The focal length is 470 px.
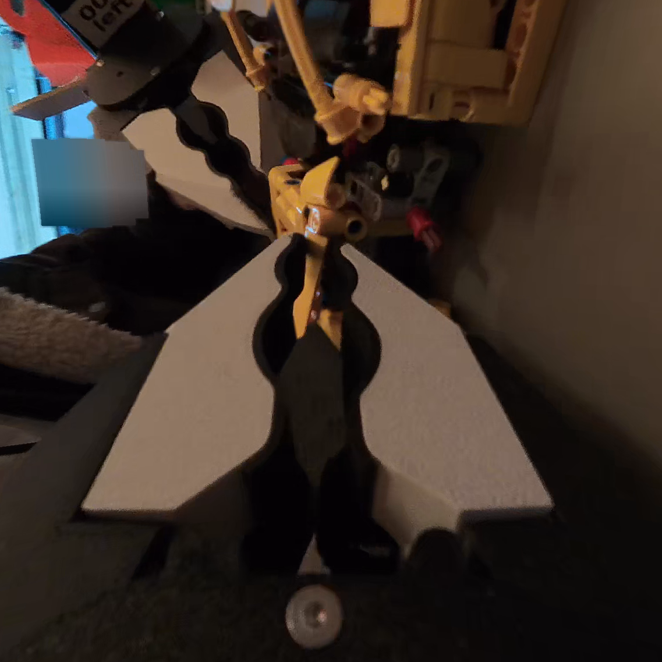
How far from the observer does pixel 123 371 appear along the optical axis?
8.7 cm

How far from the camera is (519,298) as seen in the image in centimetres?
12.6

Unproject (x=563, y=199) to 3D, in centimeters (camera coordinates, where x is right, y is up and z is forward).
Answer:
(5.4, 3.2, 10.9)

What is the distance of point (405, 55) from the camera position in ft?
0.324

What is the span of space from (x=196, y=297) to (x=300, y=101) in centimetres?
34.6

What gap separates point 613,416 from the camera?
0.348 ft

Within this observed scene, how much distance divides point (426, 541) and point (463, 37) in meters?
0.101

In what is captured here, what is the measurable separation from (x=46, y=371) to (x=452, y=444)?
333mm

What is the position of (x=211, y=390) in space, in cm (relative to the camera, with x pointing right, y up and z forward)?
(-2.1, -1.0, 8.3)

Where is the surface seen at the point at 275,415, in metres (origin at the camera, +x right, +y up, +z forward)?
(-0.009, -0.013, 0.079)

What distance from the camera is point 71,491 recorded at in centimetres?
6.8

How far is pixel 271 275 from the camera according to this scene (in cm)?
11.3

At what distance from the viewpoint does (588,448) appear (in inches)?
2.93

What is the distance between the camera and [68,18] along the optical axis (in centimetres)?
21.8

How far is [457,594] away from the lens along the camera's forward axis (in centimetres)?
5.4
